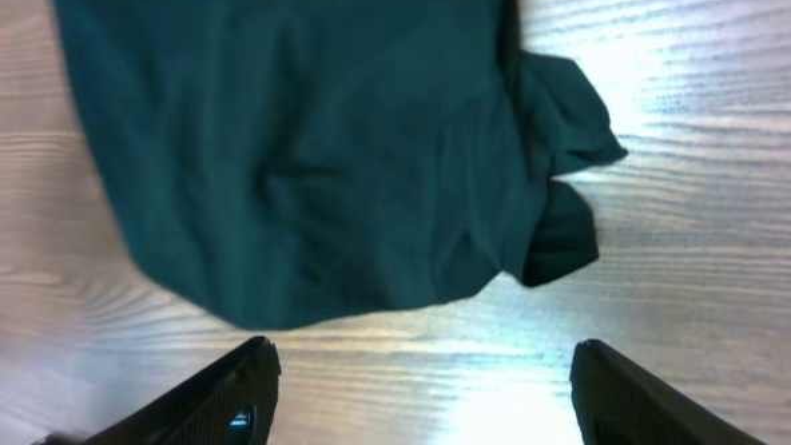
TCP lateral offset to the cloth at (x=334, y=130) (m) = left 0.066
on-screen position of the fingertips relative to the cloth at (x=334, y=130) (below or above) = below
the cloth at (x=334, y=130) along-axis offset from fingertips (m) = 0.236
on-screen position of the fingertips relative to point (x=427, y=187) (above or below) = below
